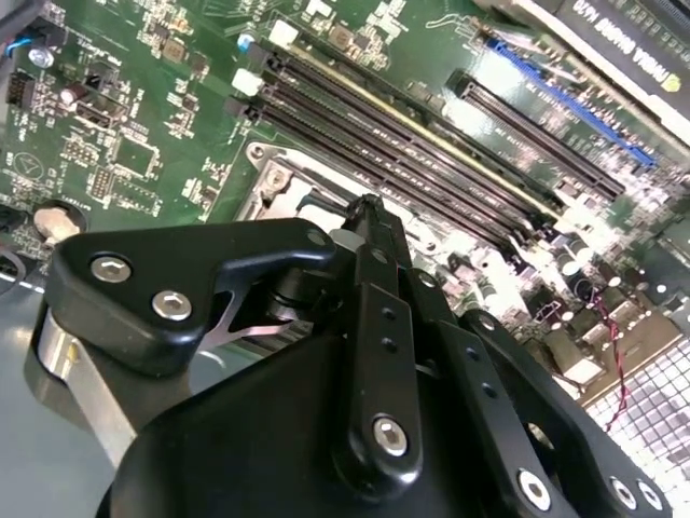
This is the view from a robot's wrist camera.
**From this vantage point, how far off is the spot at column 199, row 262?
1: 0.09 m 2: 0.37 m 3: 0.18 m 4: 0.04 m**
1

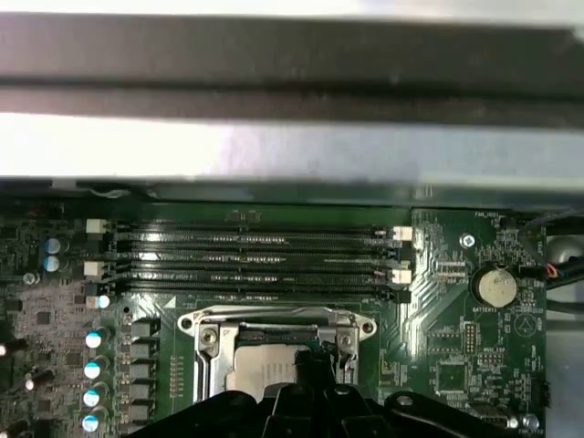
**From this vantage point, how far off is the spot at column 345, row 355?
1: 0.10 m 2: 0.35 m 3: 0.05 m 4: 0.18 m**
4

